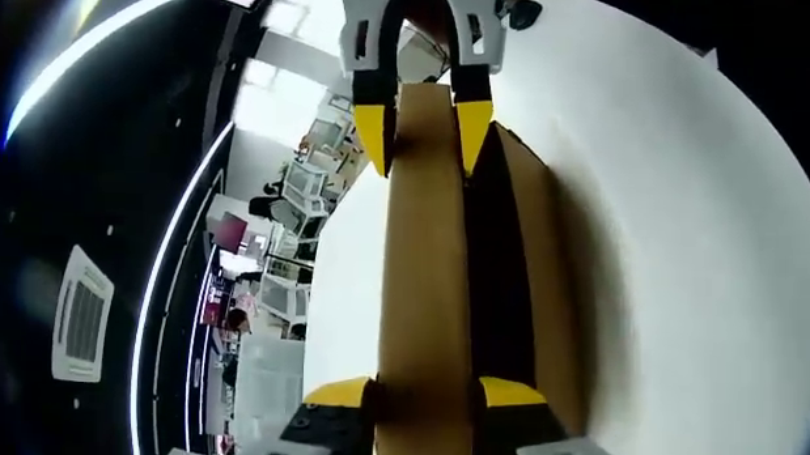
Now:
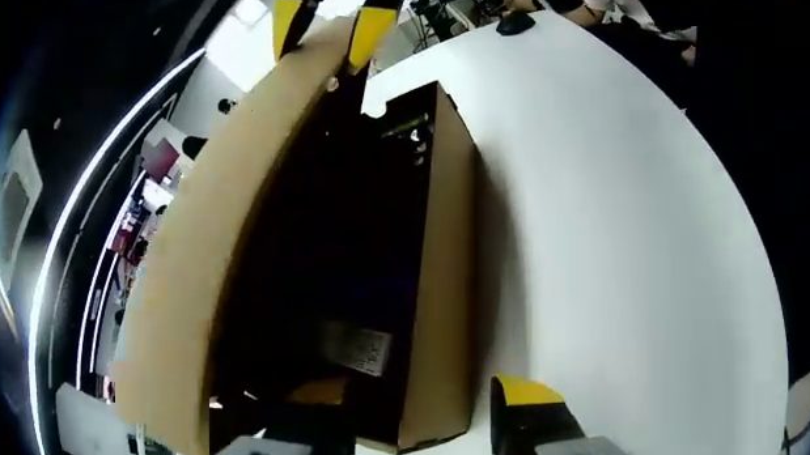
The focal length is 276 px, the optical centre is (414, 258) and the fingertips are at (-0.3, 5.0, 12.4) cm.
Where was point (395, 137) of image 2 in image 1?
[479, 189]
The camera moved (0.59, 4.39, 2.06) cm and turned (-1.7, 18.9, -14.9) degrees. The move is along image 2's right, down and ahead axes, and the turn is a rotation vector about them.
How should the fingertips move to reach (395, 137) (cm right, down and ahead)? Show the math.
Match in image 1: (479, 189)
Lens distortion: too large to triangulate
Depth ~ 25.3 cm
Right of the camera ~ -1.9 cm
Down from the camera ~ -11.9 cm
From the fingertips = (right, down, depth) - fingertips = (-1.9, -11.9, 25.3) - (-0.3, 5.0, 12.4) = (-1.6, -16.9, 12.9) cm
Between the fingers? no
